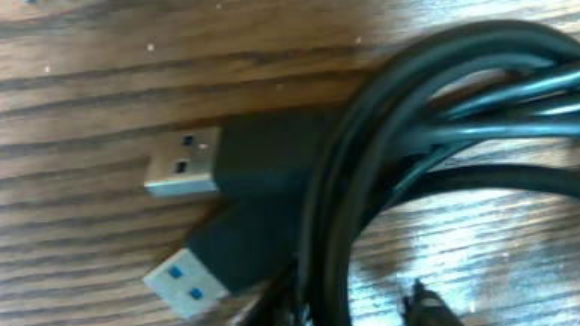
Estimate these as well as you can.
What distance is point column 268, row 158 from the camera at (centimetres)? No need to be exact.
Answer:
Roughly 9cm.
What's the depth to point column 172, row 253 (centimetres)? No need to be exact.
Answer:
Roughly 11cm.
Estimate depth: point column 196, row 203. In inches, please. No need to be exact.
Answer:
Roughly 4in.
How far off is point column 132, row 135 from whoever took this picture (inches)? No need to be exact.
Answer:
Roughly 4in.
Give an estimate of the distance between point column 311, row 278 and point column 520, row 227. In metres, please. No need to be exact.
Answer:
Roughly 0.05m.
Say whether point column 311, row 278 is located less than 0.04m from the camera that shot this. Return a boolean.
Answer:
False
